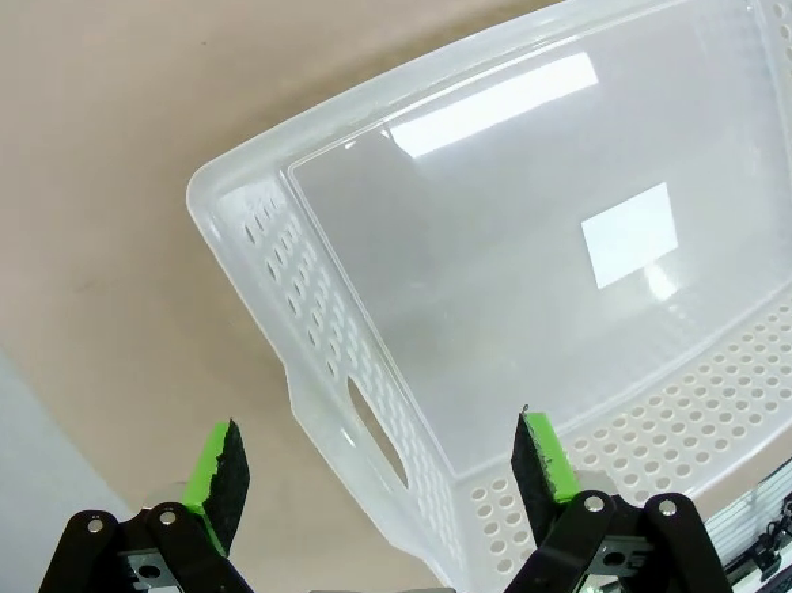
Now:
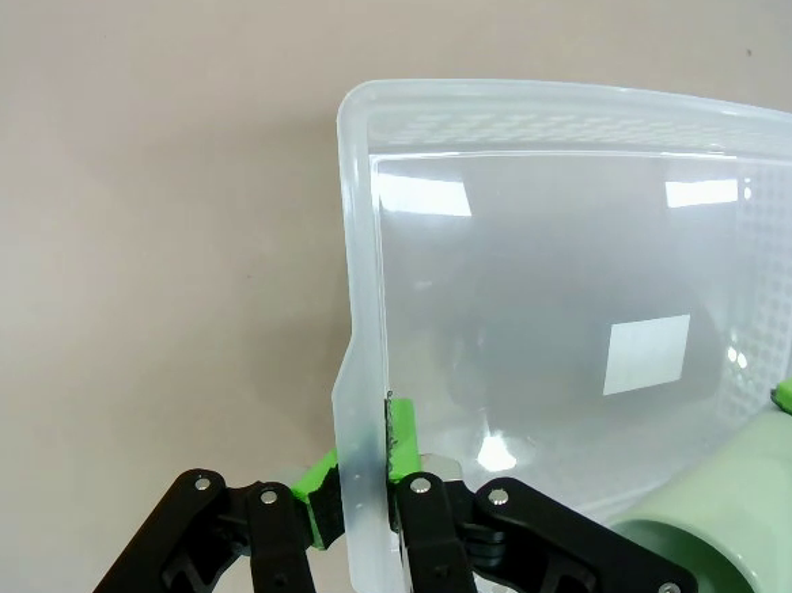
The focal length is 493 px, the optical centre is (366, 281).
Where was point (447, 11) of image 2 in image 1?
out of view
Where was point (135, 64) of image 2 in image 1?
out of view
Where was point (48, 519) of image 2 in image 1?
hidden
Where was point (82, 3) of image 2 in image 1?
out of view
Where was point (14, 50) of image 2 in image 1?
out of view
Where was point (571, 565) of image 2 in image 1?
on the gripper
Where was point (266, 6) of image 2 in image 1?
out of view
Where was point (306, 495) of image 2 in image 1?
on the gripper
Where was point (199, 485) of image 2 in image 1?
on the gripper
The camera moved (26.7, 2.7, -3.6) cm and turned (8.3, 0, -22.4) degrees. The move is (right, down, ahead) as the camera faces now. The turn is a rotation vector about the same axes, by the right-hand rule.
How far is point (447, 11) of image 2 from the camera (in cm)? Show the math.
Same point in image 1: out of view, so can't triangulate
Estimated depth ≈ 19.4 cm
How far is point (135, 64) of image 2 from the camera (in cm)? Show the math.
Same point in image 1: out of view, so can't triangulate
Estimated depth ≈ 20.4 cm
